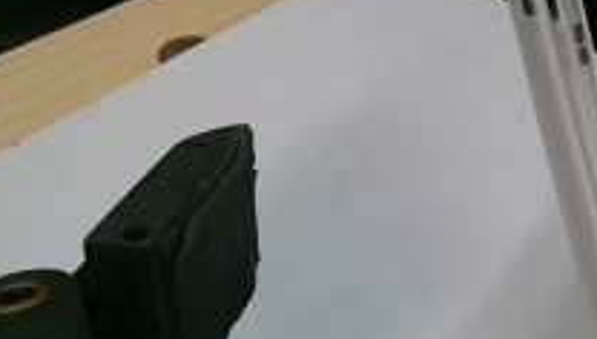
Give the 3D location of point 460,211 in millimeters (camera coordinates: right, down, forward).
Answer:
(105, 27, 392)

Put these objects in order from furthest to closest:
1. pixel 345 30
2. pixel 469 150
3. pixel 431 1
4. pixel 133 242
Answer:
pixel 431 1, pixel 345 30, pixel 469 150, pixel 133 242

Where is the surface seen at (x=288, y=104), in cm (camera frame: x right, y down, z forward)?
(-0.5, -4.5, 44.2)

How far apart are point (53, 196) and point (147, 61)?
0.150 meters

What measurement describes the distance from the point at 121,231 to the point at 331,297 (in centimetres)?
28.1

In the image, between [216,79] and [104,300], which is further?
[216,79]

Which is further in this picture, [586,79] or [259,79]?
[259,79]

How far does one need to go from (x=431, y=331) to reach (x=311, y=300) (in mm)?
69

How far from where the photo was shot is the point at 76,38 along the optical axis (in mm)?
506

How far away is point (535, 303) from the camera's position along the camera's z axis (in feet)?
1.150

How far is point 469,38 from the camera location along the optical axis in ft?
1.670

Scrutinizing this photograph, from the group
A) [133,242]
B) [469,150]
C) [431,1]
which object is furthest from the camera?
[431,1]

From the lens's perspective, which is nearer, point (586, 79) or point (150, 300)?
point (150, 300)

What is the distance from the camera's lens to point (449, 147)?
42.8 centimetres

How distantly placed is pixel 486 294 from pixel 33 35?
4.409 feet

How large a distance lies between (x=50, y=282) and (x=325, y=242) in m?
0.301

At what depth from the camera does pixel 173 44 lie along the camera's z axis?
509 mm

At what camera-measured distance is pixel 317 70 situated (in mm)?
468

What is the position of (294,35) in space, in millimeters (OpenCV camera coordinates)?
(-2, -103, 492)

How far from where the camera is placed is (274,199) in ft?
1.279

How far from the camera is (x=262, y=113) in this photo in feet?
1.429

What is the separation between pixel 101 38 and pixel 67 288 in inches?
18.32

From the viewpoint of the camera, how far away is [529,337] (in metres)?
0.336
